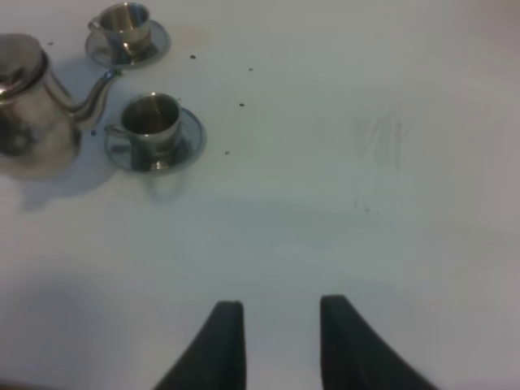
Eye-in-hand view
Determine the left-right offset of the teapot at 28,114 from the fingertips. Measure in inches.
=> 6.6 left
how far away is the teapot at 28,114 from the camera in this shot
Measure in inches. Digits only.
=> 14.6
